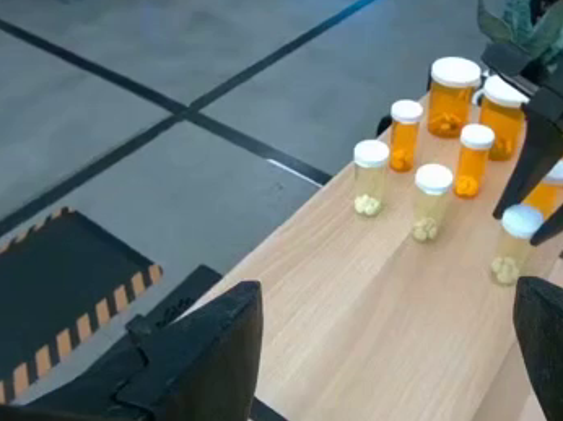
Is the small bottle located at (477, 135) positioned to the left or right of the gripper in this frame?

Right.

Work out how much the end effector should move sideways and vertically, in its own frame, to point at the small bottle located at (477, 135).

Right by 10 cm, then down by 3 cm.

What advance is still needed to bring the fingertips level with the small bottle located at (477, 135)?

32 cm.

